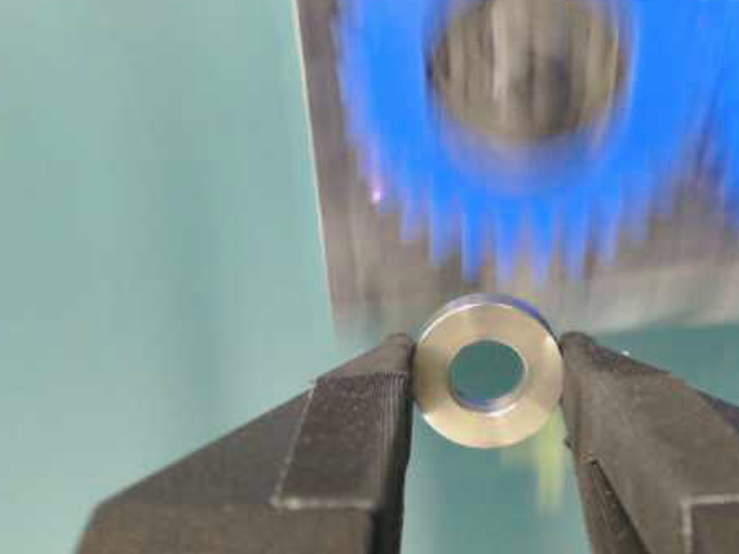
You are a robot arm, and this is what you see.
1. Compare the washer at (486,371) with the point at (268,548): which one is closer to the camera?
That's the point at (268,548).
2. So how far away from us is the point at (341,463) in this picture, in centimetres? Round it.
Approximately 10 centimetres.
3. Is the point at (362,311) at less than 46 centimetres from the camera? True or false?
true
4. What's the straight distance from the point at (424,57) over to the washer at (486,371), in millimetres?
Just about 98 millimetres.
